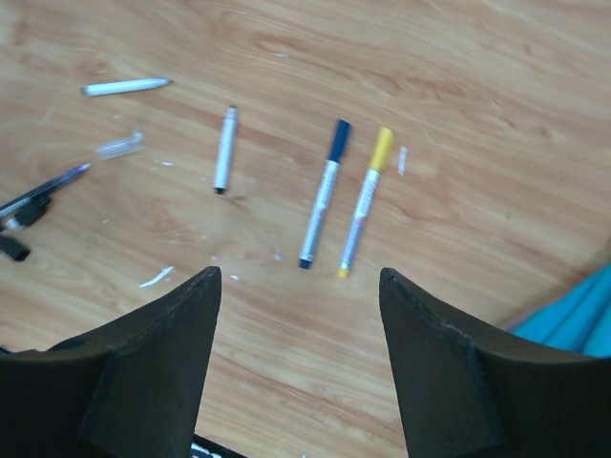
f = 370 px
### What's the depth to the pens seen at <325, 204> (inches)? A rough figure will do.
Approximately 13 inches

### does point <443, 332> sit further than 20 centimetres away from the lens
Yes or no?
No

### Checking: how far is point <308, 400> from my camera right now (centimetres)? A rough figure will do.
Approximately 32 centimetres

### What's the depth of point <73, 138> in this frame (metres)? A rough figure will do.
Approximately 0.36 metres

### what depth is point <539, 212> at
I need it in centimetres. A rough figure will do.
Approximately 33 centimetres

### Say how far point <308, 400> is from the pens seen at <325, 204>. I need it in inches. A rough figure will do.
Approximately 7 inches

